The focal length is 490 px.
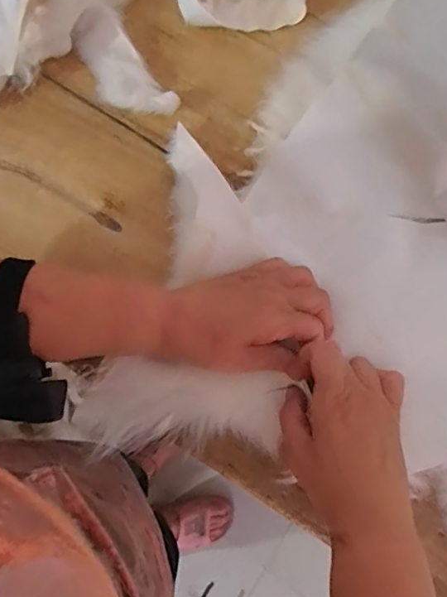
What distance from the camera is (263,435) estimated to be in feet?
1.33

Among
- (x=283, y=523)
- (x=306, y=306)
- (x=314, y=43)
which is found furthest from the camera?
(x=283, y=523)

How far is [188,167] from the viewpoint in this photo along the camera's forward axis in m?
0.44

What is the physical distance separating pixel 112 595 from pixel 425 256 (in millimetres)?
332

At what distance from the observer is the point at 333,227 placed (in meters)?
0.43

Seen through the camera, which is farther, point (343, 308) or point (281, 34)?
point (281, 34)

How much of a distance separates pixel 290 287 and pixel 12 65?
1.065 feet

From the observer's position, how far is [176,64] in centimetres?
48.1

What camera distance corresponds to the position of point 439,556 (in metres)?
0.41

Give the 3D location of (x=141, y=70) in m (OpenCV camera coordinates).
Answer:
(-0.080, -0.223, 0.463)

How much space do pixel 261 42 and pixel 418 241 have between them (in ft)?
0.84

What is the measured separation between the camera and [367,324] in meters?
0.41

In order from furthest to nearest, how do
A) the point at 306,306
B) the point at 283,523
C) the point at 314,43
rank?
the point at 283,523 → the point at 314,43 → the point at 306,306

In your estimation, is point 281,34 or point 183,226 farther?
point 281,34

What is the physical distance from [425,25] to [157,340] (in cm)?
39.1

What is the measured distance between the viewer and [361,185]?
1.398 feet

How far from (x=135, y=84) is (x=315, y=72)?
0.17 metres

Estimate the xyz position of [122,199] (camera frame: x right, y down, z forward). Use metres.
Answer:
(-0.094, -0.094, 0.456)

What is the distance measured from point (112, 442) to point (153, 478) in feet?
2.79

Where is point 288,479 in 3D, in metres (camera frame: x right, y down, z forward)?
(0.054, 0.144, 0.408)

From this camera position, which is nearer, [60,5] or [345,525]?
[345,525]

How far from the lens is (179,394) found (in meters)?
0.40

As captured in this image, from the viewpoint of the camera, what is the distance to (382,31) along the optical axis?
0.45 meters
